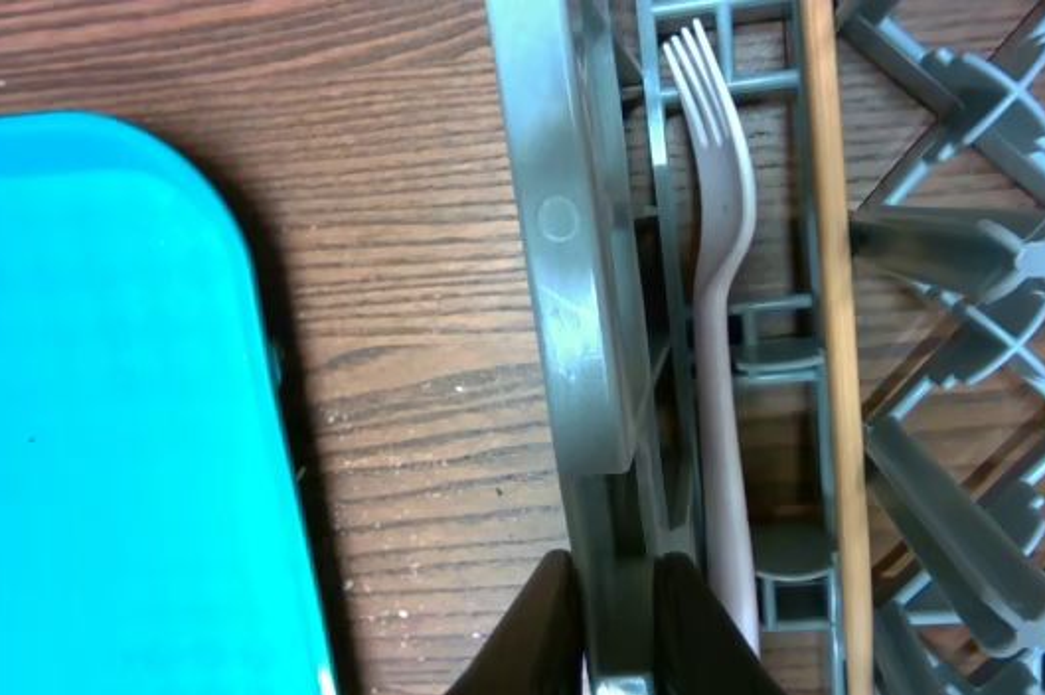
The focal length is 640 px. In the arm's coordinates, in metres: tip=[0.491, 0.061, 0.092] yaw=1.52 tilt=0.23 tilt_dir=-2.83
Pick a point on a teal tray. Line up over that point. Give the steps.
Teal tray: pixel (155, 595)
Spot straight below the gripper: (615, 588)
Error right in the picture ≈ -0.168 m
Error up in the picture ≈ -0.076 m
Picture right, in the arm's axes = (cos(yaw), sin(yaw)) = (cos(1.52), sin(1.52)) = (0.051, 0.999)
Picture up, in the arm's axes = (-sin(yaw), cos(yaw)) = (-0.999, 0.051)
Move = error right * picture right + error up * picture up = -0.168 * (0.051, 0.999) + (-0.076) * (-0.999, 0.051) = (0.067, -0.172) m
Target = tip + move = (0.491, 0.061) + (0.067, -0.172) = (0.558, -0.111) m
Length of the move = sqrt(0.067^2 + (-0.172)^2) = 0.185 m
Lined up to begin with (within 0.02 m)? 0.185 >= 0.02, so no
